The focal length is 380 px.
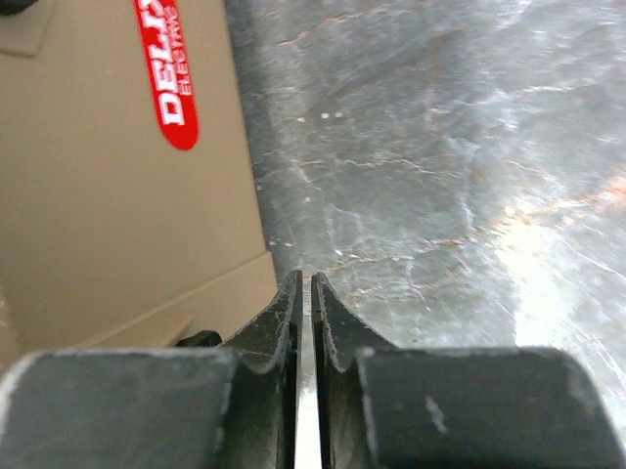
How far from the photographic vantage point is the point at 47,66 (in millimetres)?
112

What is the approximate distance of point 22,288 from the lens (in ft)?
0.323

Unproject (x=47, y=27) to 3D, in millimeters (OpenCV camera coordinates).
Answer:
(-79, -62, 114)

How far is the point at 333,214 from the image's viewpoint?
0.678 ft

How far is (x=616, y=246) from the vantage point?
0.160m

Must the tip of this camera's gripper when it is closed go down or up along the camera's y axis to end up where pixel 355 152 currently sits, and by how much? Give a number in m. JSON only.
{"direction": "up", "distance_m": 0.060}

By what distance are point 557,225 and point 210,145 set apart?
16.1 cm

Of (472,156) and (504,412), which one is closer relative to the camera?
(504,412)

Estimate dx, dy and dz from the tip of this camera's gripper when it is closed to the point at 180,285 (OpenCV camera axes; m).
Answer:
(-0.049, 0.002, 0.001)

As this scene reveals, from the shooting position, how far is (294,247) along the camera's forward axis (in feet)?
0.722

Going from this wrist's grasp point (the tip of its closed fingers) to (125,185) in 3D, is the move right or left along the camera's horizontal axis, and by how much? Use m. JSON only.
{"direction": "left", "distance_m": 0.063}

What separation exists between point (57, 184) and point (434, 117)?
15.3 cm

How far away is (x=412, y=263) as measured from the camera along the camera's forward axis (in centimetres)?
19.6

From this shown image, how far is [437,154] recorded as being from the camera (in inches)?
7.10

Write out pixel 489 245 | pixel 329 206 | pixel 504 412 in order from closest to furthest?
pixel 504 412
pixel 489 245
pixel 329 206

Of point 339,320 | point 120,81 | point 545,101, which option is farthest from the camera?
point 545,101

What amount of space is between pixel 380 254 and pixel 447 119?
0.073 m

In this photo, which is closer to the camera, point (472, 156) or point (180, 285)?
point (180, 285)

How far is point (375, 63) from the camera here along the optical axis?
18.2 cm

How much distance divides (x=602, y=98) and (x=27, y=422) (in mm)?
198

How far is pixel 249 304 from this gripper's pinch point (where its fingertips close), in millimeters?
55

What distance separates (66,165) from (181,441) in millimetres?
110

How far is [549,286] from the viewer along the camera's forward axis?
17.4cm

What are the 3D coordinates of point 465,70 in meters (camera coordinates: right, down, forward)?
(0.068, -0.073, 0.169)

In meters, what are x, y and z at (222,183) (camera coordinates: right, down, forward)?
(-0.043, -0.026, 0.186)

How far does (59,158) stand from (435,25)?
159 mm
